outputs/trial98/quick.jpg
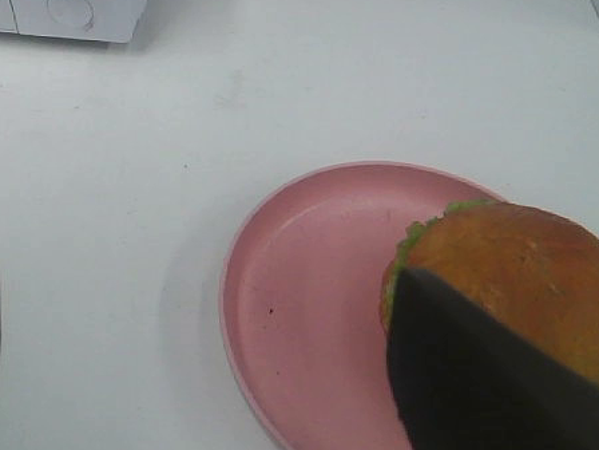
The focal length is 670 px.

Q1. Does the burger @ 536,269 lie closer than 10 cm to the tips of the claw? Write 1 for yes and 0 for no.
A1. 0

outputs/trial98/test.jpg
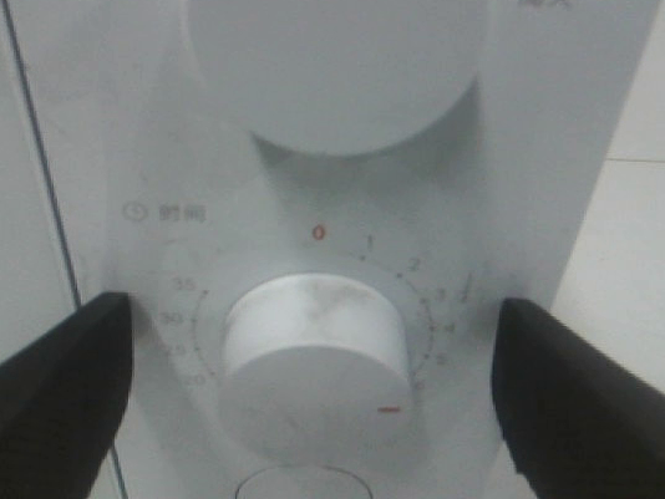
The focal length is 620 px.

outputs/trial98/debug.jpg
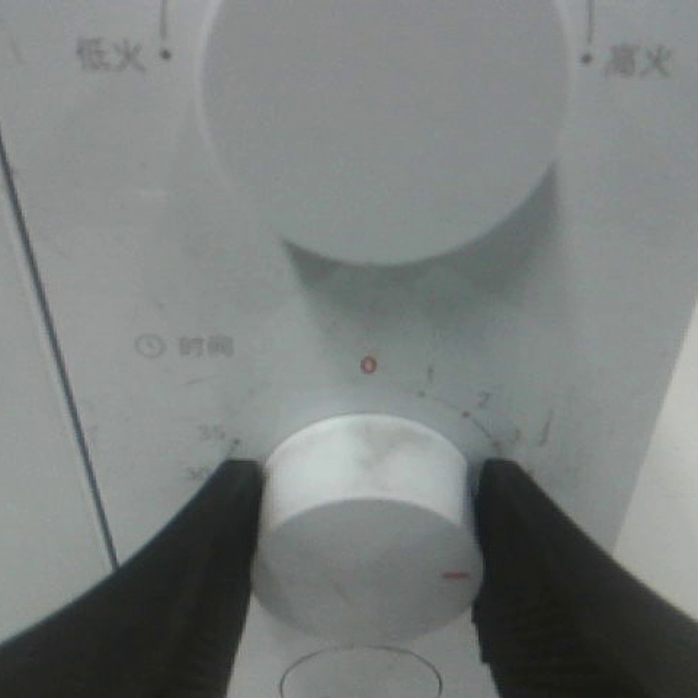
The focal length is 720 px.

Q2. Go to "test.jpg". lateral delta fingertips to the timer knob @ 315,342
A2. 0.1 cm left

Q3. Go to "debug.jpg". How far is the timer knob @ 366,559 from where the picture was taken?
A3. about 10.8 cm

